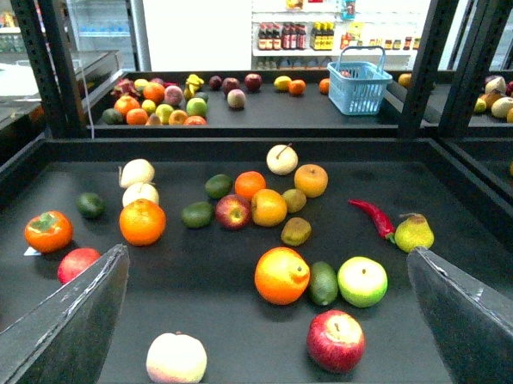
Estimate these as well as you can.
What left-right shift would put the TCP in line with the pale fruit in metres?
Answer: To be in line with the pale fruit, the fingertips should slide 0.09 meters to the left.
What lateral and vertical jog brings the TCP onto the line toward the red apple in metres?
Answer: In the wrist camera view, aligning the jaws with the red apple takes a move of 0.13 meters to the right and 0.35 meters down.
how much further does the gripper need to advance to be level with the red apple
(Unit: metres)
Answer: The approach-axis offset between the TCP and the red apple is 0.22 meters.
Estimate depth: the pale fruit. (Unit: metres)
Answer: Seen from the camera, the pale fruit lies at a depth of 0.45 meters.
In the gripper's frame, where vertically is the pale fruit compared with the gripper's line of pointing in metres?
Answer: The gripper's vertical error to the pale fruit, expressed in its own frame, is 0.36 meters down.
